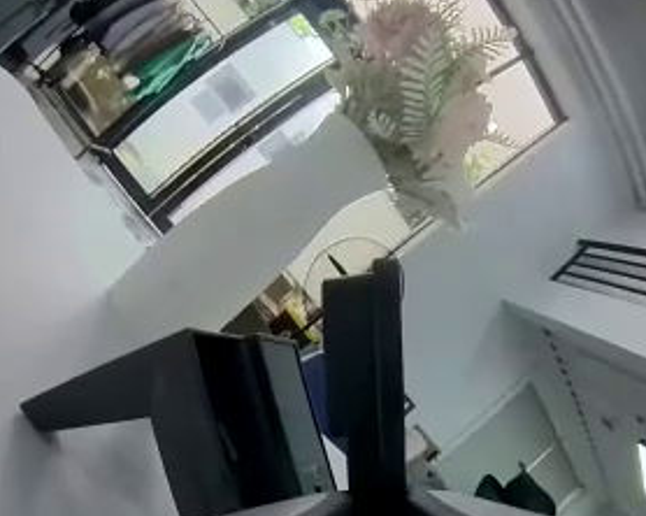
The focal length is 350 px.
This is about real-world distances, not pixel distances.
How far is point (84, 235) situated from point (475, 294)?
3.67 metres

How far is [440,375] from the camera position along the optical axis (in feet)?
11.52

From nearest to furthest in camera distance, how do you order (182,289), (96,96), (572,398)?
(182,289)
(96,96)
(572,398)

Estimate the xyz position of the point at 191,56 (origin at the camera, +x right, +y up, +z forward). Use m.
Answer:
(-1.135, 1.723, 2.853)

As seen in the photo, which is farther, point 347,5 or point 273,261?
point 347,5

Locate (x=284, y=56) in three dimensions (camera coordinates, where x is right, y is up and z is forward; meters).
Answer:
(-0.401, 1.937, 3.277)

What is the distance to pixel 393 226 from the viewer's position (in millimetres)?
3617

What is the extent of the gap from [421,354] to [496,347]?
0.94m

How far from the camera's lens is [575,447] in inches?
151.30

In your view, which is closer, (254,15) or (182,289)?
(182,289)

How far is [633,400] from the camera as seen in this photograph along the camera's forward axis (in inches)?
97.22

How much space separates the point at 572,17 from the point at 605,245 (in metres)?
2.62

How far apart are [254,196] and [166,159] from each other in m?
3.37

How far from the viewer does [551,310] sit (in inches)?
113.99

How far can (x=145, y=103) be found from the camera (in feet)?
10.08

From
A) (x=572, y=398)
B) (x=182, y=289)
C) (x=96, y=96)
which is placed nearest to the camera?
(x=182, y=289)

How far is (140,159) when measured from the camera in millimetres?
3177

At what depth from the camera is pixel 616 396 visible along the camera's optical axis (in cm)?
271.3

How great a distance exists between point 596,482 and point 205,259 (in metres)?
6.76

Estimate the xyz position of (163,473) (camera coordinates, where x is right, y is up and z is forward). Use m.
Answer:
(-0.111, -0.137, 0.200)

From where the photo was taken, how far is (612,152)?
3.59 m

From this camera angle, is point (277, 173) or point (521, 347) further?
point (521, 347)

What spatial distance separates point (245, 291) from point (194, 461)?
0.18 m
